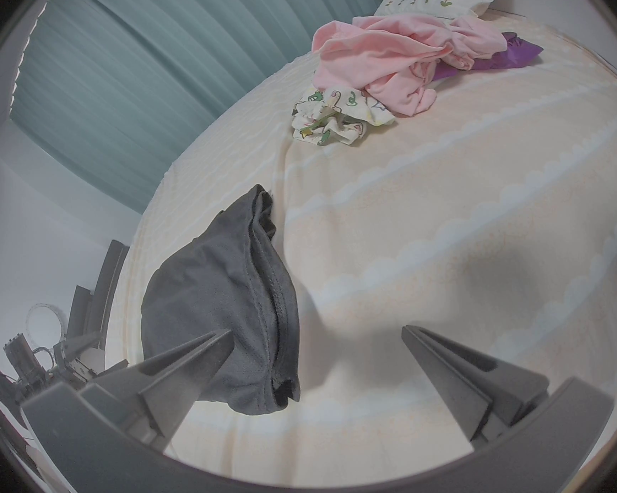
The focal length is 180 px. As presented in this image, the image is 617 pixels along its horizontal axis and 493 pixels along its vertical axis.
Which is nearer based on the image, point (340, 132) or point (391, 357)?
point (391, 357)

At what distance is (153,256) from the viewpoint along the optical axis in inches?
16.32

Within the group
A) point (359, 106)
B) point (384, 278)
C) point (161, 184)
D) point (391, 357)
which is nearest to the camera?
point (391, 357)

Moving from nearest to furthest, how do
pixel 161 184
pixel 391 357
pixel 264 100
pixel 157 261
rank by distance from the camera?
pixel 391 357, pixel 157 261, pixel 264 100, pixel 161 184

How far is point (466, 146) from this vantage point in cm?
11.2

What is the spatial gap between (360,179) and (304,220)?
63mm

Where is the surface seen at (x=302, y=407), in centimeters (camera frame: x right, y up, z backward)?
(-0.4, -10.7, -9.9)

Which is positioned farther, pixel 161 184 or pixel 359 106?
pixel 161 184

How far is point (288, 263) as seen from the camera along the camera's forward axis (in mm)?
154

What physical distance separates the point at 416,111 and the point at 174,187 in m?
0.797

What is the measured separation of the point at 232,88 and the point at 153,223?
3.708ft

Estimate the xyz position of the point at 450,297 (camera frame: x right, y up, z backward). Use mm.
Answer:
(81, -30, -87)

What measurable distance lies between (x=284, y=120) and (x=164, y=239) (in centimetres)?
40.9

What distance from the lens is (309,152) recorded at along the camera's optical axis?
8.29 inches

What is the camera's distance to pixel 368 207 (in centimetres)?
13.9

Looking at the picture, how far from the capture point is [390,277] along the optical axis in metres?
0.110

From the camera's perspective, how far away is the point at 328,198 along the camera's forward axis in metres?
0.162

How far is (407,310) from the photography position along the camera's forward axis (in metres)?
0.097

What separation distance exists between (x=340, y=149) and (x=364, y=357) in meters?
0.194

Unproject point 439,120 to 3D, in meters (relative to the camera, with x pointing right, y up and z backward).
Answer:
(0.132, 0.125, -0.136)

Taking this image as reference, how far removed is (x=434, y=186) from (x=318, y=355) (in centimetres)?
14.6

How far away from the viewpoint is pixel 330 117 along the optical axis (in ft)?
0.561

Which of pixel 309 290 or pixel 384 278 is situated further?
pixel 309 290
